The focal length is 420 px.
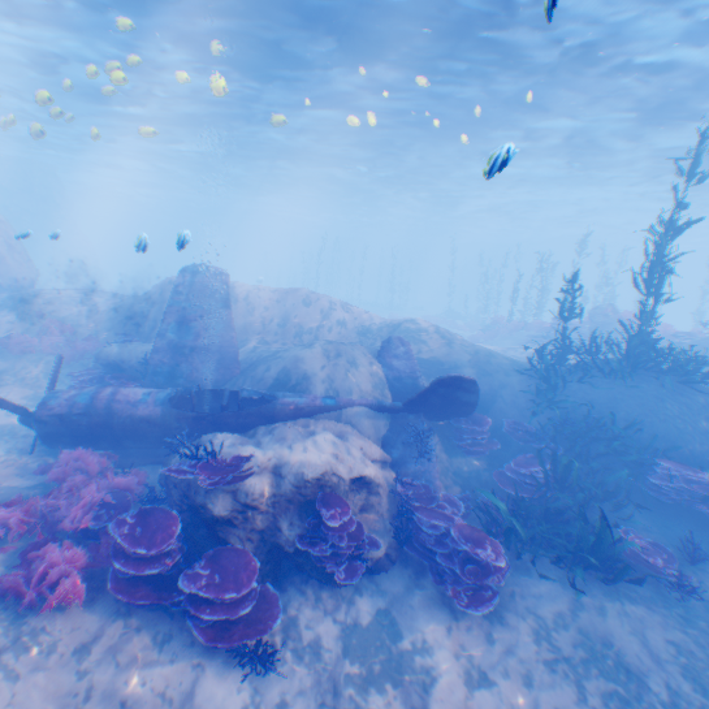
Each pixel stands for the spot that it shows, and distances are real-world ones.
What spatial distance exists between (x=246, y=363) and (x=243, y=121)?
1955 centimetres

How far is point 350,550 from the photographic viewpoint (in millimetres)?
7540

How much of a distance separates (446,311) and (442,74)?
2908 centimetres

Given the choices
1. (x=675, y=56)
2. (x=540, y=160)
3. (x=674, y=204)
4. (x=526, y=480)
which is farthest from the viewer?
(x=540, y=160)

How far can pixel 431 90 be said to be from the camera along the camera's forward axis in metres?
18.9

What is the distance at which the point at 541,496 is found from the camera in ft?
32.7

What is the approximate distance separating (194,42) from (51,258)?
123ft

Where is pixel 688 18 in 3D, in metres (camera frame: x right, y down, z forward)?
(10.17, -10.26, 12.68)

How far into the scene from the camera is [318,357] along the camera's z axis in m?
11.3

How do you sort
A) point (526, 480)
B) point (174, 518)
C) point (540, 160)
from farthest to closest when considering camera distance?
point (540, 160) > point (526, 480) > point (174, 518)

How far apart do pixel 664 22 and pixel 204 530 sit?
19.1m

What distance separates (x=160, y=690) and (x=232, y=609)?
4.01 ft

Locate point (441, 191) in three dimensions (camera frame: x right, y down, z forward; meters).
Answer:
(8.59, -16.23, 41.13)

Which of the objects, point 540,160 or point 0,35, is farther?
point 540,160

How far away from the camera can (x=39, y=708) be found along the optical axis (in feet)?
16.4

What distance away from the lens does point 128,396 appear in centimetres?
982

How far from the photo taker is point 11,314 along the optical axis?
54.7 ft

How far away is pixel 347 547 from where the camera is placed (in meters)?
7.51

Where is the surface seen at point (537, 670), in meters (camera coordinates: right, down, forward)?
(2.84, 4.90, 6.74)

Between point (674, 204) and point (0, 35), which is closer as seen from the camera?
point (674, 204)

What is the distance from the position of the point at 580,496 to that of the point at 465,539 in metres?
3.45

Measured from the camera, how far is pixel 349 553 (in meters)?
7.59

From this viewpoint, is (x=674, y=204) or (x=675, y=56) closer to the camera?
(x=674, y=204)
